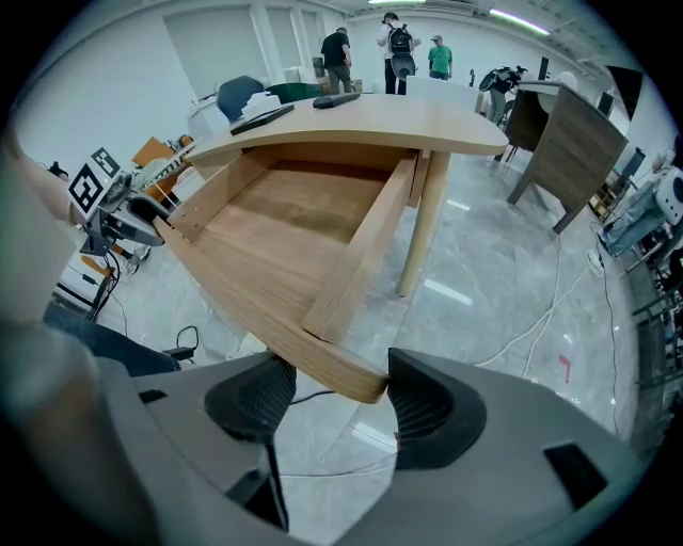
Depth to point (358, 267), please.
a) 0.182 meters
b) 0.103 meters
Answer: b)
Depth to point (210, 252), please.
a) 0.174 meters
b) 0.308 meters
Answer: a)
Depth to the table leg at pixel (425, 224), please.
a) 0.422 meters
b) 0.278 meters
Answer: b)
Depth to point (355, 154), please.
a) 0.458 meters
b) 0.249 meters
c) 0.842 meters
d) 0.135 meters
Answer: b)
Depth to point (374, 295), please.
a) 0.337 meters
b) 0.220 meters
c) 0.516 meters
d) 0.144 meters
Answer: c)
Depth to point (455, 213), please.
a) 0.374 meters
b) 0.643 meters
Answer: b)
